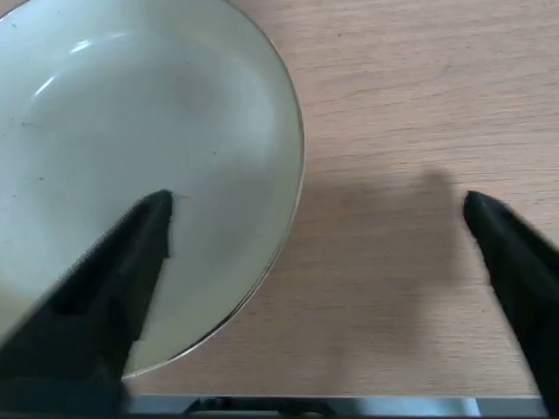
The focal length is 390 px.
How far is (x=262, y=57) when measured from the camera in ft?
0.514

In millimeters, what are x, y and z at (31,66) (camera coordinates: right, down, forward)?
(-109, -63, 173)

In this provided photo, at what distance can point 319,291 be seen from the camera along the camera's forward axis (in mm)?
145

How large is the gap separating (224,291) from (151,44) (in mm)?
113

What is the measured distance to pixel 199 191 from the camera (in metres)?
0.162

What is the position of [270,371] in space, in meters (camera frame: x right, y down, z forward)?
(-0.003, 0.060, 0.142)

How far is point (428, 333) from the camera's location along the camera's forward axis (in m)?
0.136

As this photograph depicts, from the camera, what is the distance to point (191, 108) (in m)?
0.169

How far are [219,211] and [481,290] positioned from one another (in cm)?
10.4

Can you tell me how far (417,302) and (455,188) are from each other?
0.046 metres

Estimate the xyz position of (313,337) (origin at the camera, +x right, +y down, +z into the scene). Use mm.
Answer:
(13, 48, 142)

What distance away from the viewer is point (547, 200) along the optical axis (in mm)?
142

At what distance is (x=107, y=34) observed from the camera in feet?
0.569

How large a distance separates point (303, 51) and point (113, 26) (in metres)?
0.085

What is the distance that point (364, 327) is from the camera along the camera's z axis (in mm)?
140

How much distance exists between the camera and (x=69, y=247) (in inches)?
6.59

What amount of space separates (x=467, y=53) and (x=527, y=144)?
1.86 inches

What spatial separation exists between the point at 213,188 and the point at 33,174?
83 millimetres
